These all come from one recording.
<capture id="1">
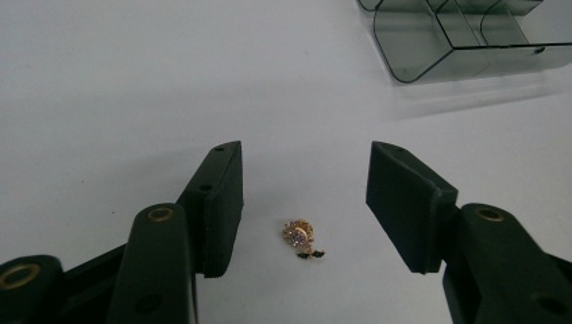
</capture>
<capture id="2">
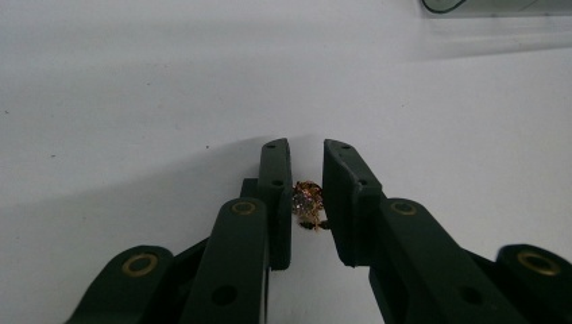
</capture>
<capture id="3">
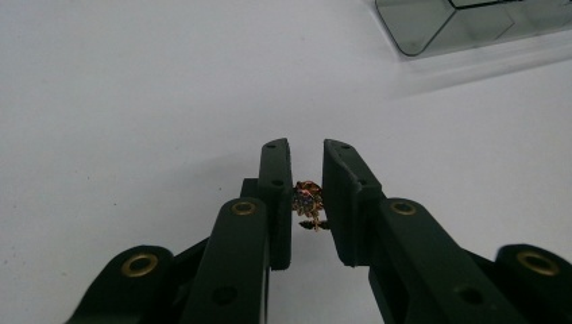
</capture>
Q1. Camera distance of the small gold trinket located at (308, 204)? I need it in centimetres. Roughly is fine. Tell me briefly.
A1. 10 cm, roughly.

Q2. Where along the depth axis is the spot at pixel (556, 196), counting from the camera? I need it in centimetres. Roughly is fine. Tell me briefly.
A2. It's 17 cm away.

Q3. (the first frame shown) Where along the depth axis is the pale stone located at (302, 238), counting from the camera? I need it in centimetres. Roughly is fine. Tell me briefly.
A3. Looks like 14 cm.

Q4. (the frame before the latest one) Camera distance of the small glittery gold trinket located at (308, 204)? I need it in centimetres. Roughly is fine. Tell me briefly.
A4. It's about 10 cm away.

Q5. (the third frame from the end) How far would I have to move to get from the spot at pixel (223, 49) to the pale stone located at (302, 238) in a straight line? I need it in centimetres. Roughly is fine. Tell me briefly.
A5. About 11 cm, straight-line.

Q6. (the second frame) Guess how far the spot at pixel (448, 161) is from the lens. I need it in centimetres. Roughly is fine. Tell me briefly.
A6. 15 cm, roughly.

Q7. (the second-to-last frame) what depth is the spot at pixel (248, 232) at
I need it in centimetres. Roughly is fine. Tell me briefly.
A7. About 6 cm.

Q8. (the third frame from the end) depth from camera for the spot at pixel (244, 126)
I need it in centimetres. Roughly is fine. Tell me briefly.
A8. 15 cm or so.

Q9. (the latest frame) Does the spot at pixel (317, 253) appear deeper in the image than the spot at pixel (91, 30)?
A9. no

